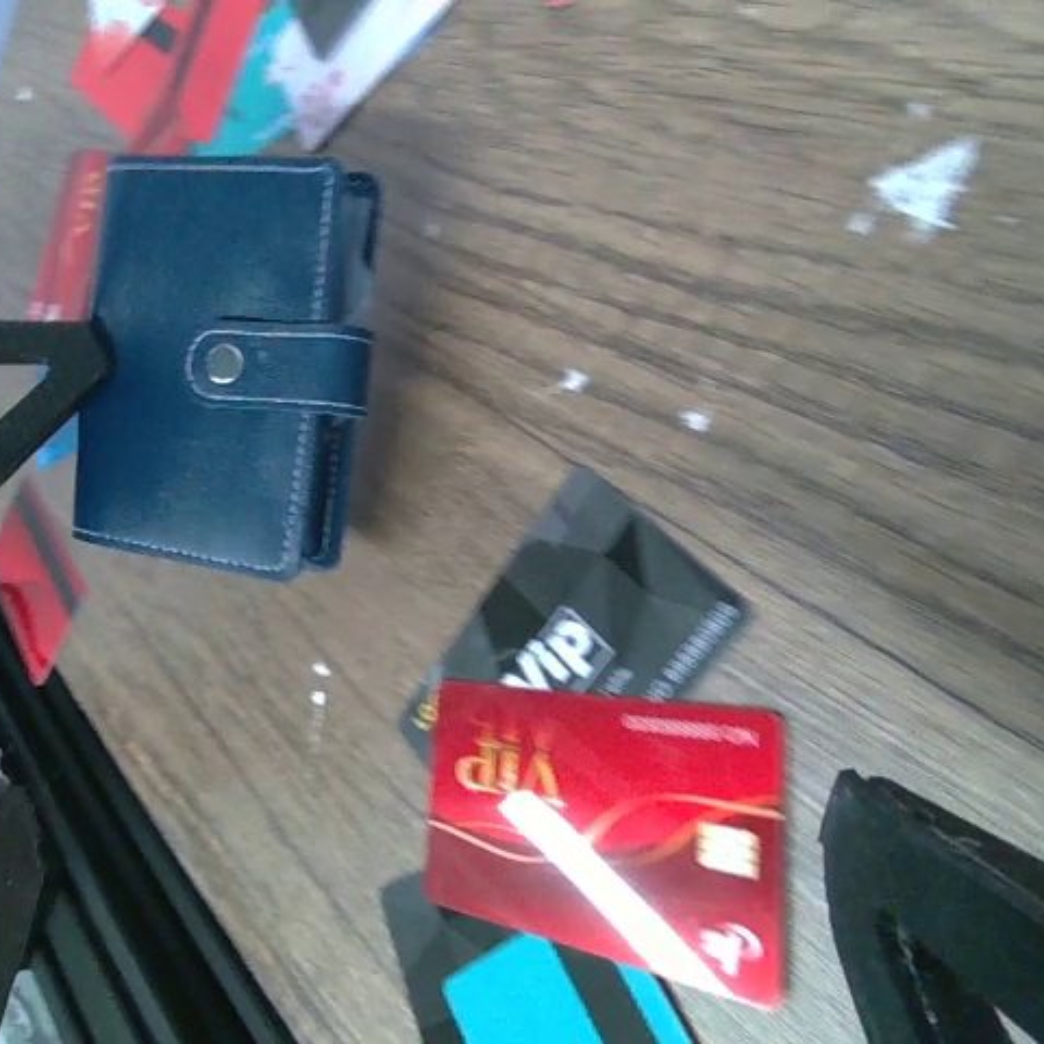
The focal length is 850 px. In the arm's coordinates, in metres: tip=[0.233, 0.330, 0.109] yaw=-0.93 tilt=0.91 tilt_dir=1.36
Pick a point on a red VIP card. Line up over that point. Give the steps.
Red VIP card: at (610, 827)
Spot straight below the gripper: (741, 771)
Error right in the picture ≈ -0.029 m
Error up in the picture ≈ -0.013 m
Picture right, in the arm's axes = (cos(yaw), sin(yaw)) = (cos(-0.93), sin(-0.93)) = (0.598, -0.802)
Picture up, in the arm's axes = (-sin(yaw), cos(yaw)) = (0.802, 0.598)
Move = error right × picture right + error up × picture up = -0.029 × (0.598, -0.802) + (-0.013) × (0.802, 0.598) = (-0.028, 0.015) m
Target = tip + move = (0.233, 0.330) + (-0.028, 0.015) = (0.205, 0.345) m
Length of the move = √((-0.028)² + 0.015²) = 0.032 m
Lined up before moving (within 0.02 m)? 0.032 ≥ 0.02, so no
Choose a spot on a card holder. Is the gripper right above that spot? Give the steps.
Card holder: at (233, 270)
Spot straight below the gripper: (741, 771)
Error right in the picture ≈ -0.099 m
Error up in the picture ≈ 0.119 m
Picture right, in the arm's axes = (cos(yaw), sin(yaw)) = (cos(-0.93), sin(-0.93)) = (0.598, -0.802)
Picture up, in the arm's axes = (-sin(yaw), cos(yaw)) = (0.802, 0.598)
Move = error right × picture right + error up × picture up = -0.099 × (0.598, -0.802) + 0.119 × (0.802, 0.598) = (0.036, 0.151) m
Target = tip + move = (0.233, 0.330) + (0.036, 0.151) = (0.269, 0.481) m
Length of the move = √(0.036² + 0.151²) = 0.155 m
Lined up (within 0.02 m)? 0.155 ≥ 0.02, so no
